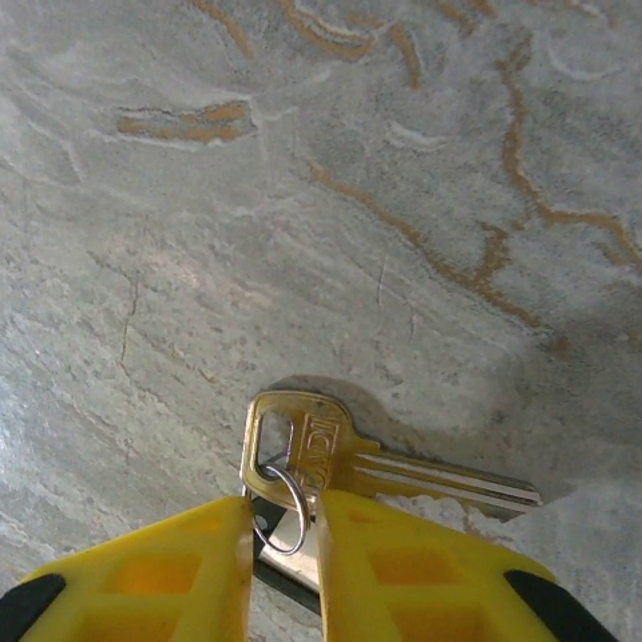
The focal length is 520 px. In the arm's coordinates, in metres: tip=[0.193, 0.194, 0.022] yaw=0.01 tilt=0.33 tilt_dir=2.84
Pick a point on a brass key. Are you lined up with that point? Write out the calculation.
Brass key: at (384, 462)
Where the gripper would land: (296, 493)
Offset right in the picture ≈ 0.016 m
Offset up in the picture ≈ 0.009 m
Picture right, in the arm's axes = (cos(yaw), sin(yaw)) = (cos(0.01), sin(0.01)) = (1.000, 0.010)
Picture up, in the arm's axes = (-sin(yaw), cos(yaw)) = (-0.010, 1.000)
Move = offset right × picture right + offset up × picture up = 0.016 × (1.000, 0.010) + 0.009 × (-0.010, 1.000) = (0.016, 0.009) m
Target = tip + move = (0.193, 0.194) + (0.016, 0.009) = (0.209, 0.203) m
Length of the move = √(0.016² + 0.009²) = 0.018 m
Lined up (within 0.02 m)? 0.018 < 0.02, so yes
